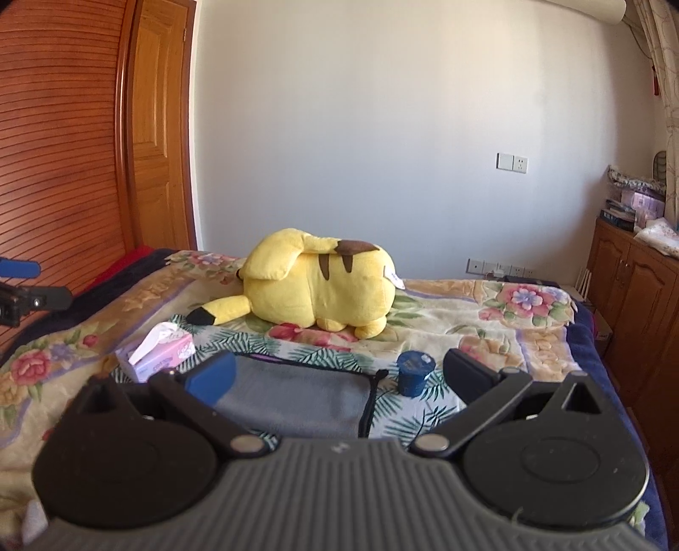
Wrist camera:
- Roughly how far is the spot at pixel <453, 45> from the pink tissue box near <156, 356> in the actual scene? It may not be in the frame, in which case answer "unknown".
- 171.8 cm
- closer to camera: the small dark blue cup or the spot at pixel <301, 82>? It may not be in the frame, in which case answer "unknown".
- the small dark blue cup
